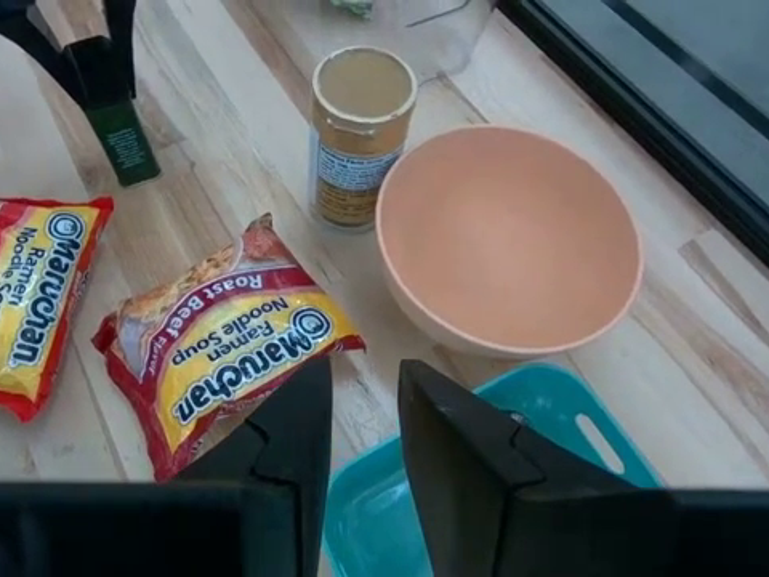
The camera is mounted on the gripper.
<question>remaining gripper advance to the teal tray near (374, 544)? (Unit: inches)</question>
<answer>Roughly 4.5 inches ahead of the tips.</answer>
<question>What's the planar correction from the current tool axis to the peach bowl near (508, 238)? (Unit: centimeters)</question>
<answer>Go 11.7 centimeters to the right and 3.5 centimeters down.</answer>
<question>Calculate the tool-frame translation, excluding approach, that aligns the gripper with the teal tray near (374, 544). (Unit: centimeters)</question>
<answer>To line the gripper up with the teal tray near (374, 544) in its own frame, it should move 1.8 centimeters to the right and 16.6 centimeters down.</answer>
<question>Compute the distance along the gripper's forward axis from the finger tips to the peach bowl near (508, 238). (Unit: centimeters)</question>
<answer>24.5 centimeters along the approach axis.</answer>
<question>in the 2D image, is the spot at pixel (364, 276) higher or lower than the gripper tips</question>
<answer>In the 2D image, the spot at pixel (364, 276) appears higher than the gripper tips.</answer>
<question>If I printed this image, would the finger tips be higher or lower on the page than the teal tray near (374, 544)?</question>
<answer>The finger tips are higher in the image.</answer>
